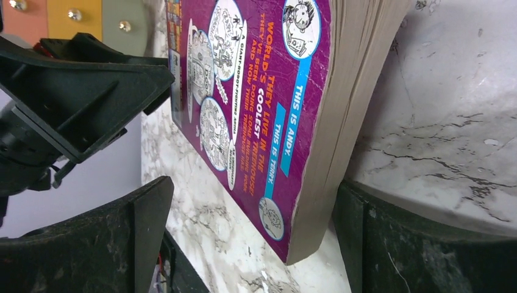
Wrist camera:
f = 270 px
| forward reach from the gripper tips to the purple paperback | 33 mm |
